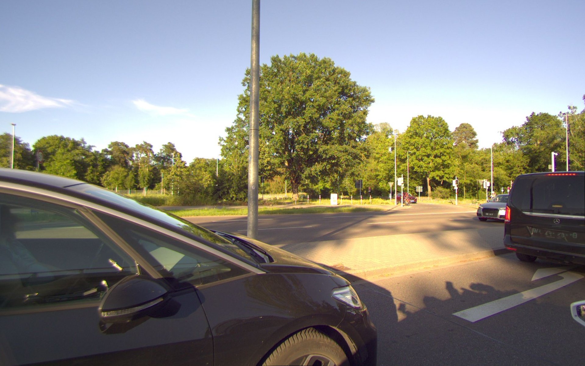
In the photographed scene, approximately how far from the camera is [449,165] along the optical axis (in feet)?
245

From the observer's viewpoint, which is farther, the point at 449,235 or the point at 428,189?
the point at 428,189

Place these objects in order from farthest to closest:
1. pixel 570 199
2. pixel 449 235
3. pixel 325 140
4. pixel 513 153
pixel 513 153 > pixel 325 140 > pixel 449 235 > pixel 570 199

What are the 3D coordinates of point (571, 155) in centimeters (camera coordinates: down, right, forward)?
(-505, 4807, 5218)

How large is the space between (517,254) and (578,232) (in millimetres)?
1529

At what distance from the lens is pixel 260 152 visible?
2981 cm

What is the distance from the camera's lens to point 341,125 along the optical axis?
3779cm

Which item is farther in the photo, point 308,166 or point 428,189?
point 428,189

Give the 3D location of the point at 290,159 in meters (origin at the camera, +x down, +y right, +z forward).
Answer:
(-3.68, -0.66, 45.54)

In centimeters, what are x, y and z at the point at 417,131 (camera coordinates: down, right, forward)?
(-1366, 3256, 7970)

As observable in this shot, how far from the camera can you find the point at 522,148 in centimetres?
7594

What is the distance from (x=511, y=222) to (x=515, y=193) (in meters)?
0.57

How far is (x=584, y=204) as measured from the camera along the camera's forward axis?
507 cm

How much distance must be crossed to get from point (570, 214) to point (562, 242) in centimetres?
49

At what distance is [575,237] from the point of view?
17.0 feet

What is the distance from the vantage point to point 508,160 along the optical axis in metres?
71.8

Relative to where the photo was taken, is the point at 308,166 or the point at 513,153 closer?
the point at 308,166

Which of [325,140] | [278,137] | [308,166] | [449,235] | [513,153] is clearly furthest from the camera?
[513,153]

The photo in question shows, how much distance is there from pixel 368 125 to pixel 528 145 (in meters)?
59.2

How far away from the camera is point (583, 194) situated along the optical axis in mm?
5076

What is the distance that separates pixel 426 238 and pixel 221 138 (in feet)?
129

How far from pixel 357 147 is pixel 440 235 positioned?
103 ft

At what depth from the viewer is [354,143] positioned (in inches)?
1512
